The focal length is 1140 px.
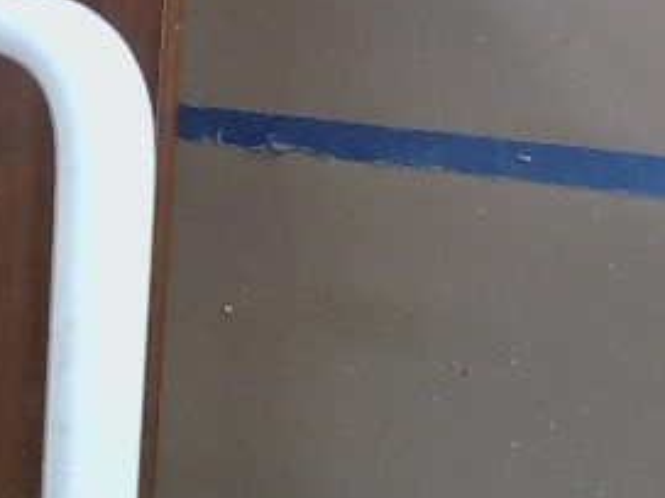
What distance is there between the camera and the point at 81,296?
5.03 inches

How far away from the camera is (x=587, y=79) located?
26.9cm

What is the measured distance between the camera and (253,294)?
298 millimetres

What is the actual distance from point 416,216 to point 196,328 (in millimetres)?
67

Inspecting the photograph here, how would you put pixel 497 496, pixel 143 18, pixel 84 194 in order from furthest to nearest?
pixel 497 496 → pixel 143 18 → pixel 84 194

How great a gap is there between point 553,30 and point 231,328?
0.365 feet

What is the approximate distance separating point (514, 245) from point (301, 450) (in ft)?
0.254

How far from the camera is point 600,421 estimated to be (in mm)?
280

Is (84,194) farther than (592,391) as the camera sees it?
No

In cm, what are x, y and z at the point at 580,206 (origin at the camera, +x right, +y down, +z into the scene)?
(5.8, -1.0, 27.4)

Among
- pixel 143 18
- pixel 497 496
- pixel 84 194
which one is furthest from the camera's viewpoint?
pixel 497 496

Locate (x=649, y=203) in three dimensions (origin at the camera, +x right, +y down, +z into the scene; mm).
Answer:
(72, -11, 270)

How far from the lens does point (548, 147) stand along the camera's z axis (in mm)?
273

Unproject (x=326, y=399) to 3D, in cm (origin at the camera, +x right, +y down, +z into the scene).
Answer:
(-0.2, 3.8, 29.7)

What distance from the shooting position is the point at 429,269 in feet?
0.935

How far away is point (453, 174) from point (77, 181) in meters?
0.165

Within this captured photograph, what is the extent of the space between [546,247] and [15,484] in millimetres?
143

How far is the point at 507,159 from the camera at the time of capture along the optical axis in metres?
0.276

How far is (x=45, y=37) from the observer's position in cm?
12.3

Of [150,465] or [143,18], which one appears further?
[150,465]

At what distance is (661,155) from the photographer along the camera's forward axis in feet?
0.877

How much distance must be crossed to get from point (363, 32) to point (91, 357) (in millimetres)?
169
